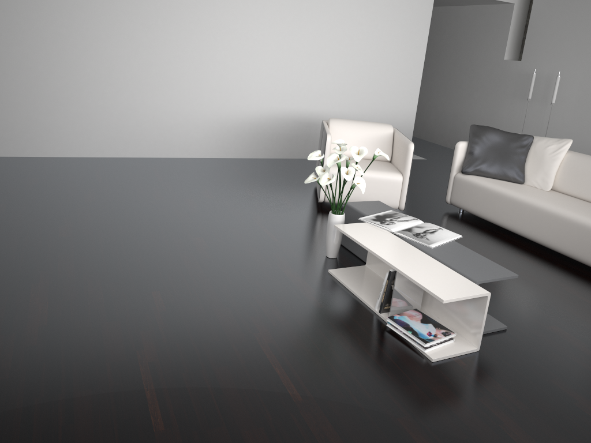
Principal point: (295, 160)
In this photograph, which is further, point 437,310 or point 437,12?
point 437,12

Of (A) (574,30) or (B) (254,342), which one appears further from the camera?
(A) (574,30)

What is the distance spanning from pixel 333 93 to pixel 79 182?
319 centimetres

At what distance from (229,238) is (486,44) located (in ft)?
18.8

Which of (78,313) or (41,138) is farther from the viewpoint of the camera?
(41,138)

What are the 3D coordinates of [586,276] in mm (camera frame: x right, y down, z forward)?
(2044, 811, 3568)

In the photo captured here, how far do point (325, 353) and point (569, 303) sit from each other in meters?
1.74

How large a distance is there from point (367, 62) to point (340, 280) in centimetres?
394

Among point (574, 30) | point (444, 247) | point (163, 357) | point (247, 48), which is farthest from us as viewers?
point (574, 30)

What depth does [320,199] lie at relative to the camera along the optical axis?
14.4ft

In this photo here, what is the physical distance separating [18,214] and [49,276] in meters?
1.05

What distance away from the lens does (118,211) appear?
12.6 feet

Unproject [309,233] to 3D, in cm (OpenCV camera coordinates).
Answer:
(11, 55, 381)

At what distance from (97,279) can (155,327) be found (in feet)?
1.95

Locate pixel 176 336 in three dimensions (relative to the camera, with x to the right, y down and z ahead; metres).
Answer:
(-0.54, 0.81, 2.33)

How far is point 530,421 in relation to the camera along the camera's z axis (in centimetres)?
202

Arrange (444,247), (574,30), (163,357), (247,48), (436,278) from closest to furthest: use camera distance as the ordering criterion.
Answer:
(163,357) < (436,278) < (444,247) < (247,48) < (574,30)

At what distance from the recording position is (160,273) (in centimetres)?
293

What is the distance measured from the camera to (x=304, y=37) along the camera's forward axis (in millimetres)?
5977

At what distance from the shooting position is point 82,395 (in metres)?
1.90

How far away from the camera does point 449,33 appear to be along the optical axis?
835cm

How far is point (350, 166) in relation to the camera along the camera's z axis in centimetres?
445

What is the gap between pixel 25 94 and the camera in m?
4.94
